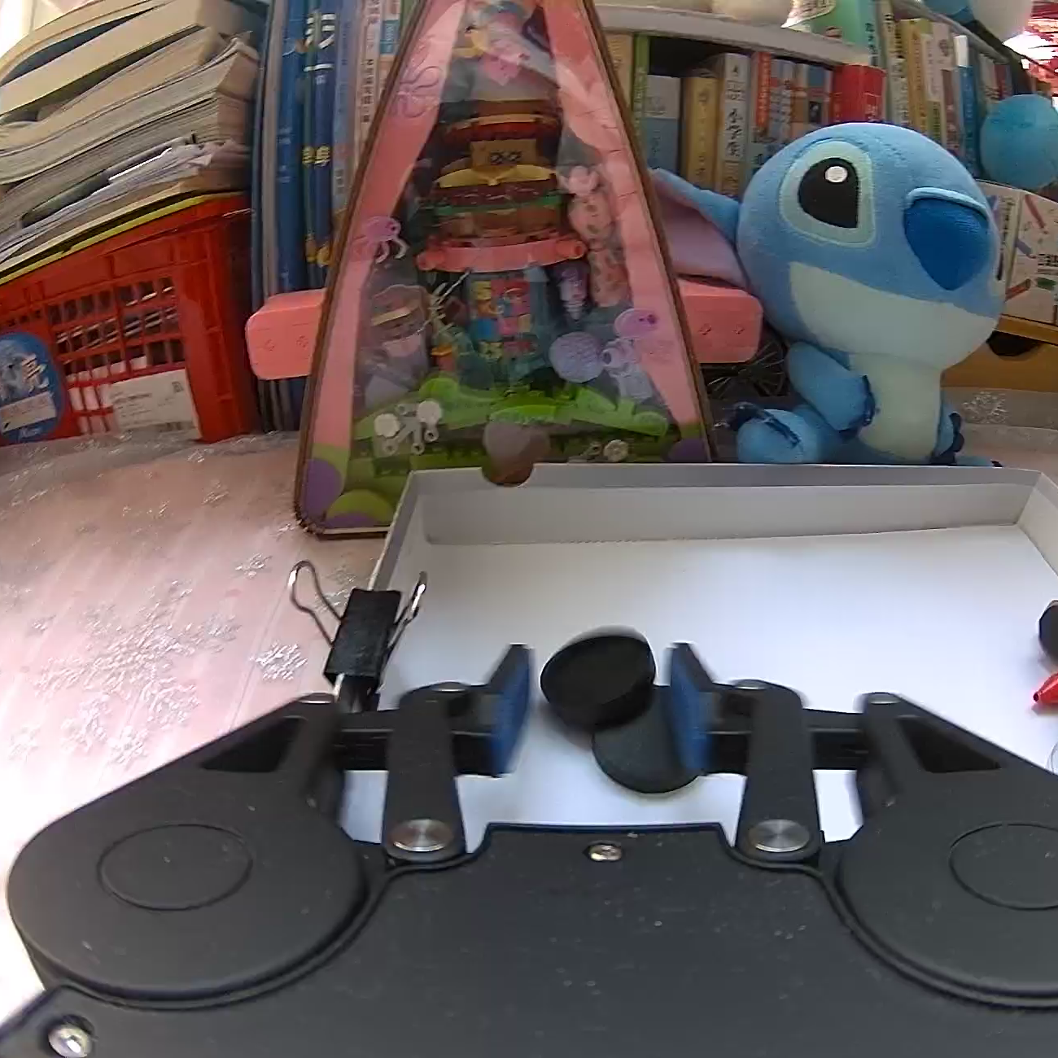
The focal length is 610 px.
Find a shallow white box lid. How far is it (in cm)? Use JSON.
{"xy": [771, 505], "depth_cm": 24.3}
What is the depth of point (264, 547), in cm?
22.4
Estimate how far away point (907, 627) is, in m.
0.206
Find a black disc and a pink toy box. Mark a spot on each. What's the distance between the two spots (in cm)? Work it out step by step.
Black disc: at (598, 680), depth ≈ 16.9 cm
Pink toy box: at (495, 269), depth ≈ 21.4 cm
Gap across the image ≈ 14.5 cm
Depth gap = 21.4 - 16.9 = 4.5 cm
Total distance = √(gap across the image² + depth gap²) = √(14.5² + 4.5²) = 15.2 cm
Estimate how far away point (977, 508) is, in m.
0.256
